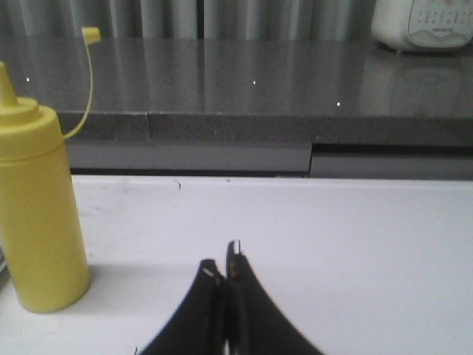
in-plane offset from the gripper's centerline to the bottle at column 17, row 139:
left 14 cm and up 0 cm
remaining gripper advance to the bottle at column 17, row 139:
17 cm
